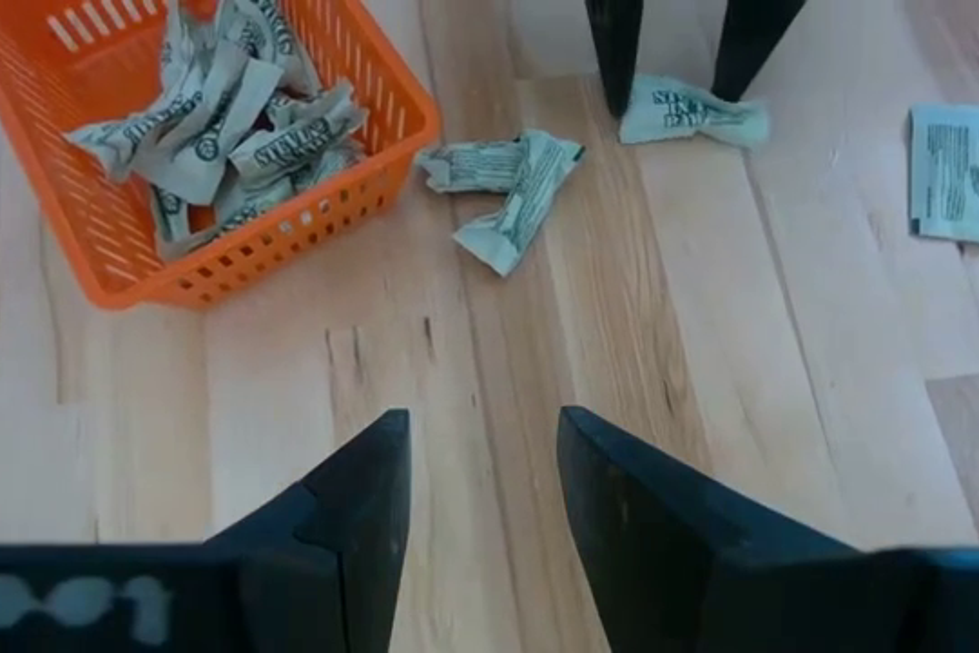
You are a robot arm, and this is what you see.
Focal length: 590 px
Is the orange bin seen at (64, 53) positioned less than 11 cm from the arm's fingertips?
no

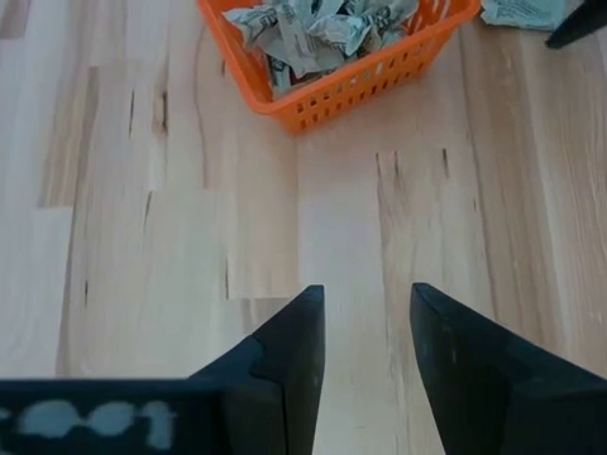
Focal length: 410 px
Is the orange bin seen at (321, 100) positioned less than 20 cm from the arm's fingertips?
yes

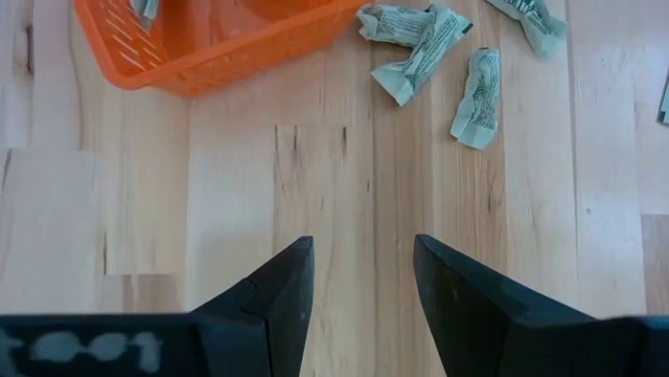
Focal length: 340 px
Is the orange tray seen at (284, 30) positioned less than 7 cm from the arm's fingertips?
no

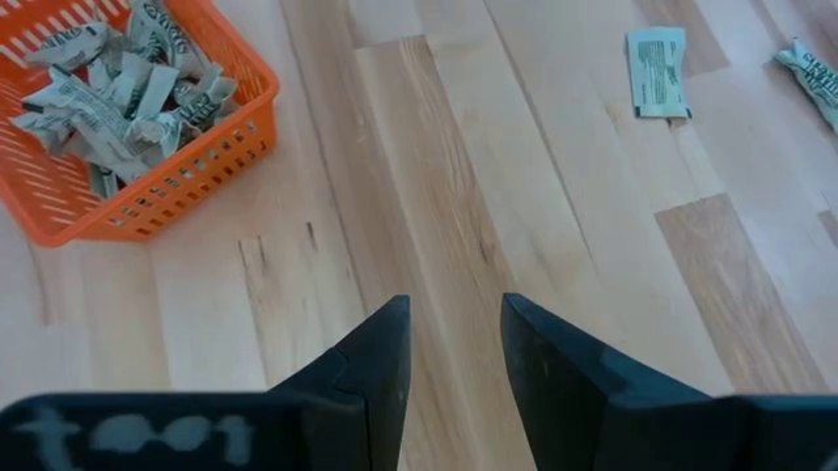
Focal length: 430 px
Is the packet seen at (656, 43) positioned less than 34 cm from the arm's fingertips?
yes

